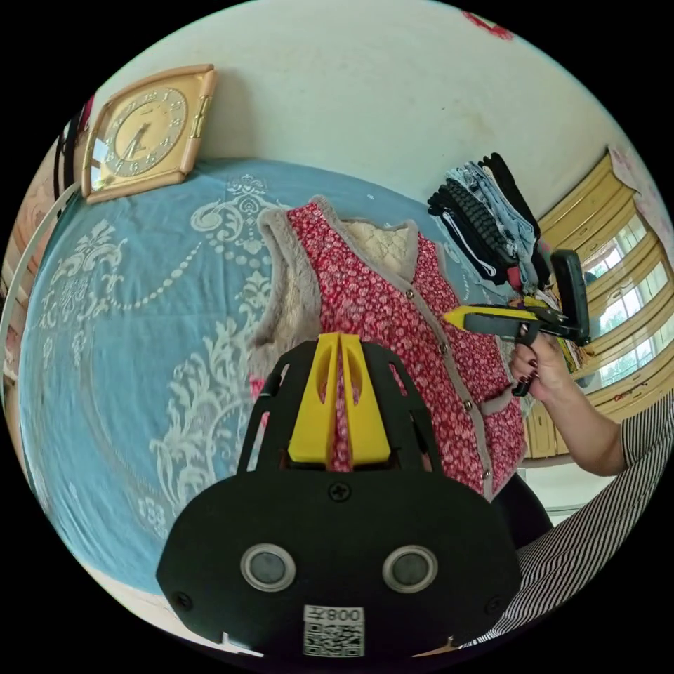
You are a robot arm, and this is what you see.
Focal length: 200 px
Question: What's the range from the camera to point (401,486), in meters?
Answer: 0.048 m.

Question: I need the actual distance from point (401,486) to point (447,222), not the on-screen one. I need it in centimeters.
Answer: 100.8 cm.

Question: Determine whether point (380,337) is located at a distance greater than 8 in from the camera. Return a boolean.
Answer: True

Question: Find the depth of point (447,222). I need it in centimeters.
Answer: 72.0 cm.

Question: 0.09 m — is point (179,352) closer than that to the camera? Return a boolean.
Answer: False

